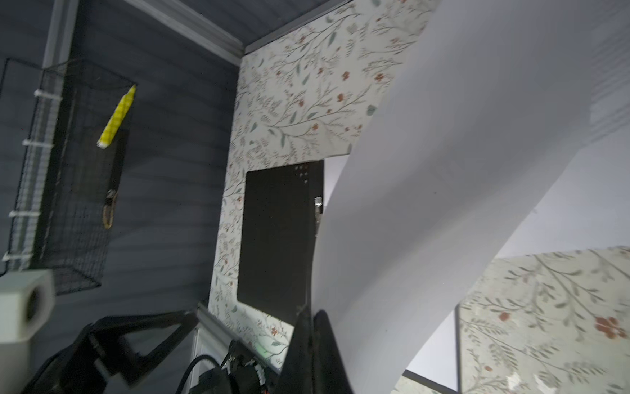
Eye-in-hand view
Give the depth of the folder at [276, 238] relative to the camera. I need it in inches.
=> 21.2 in
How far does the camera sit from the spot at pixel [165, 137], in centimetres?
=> 63.4 cm
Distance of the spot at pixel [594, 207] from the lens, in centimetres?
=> 24.3 cm
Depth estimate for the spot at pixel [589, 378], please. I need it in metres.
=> 0.239 m
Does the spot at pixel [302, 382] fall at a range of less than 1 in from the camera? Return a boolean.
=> false
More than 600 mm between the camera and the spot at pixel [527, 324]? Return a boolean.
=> false
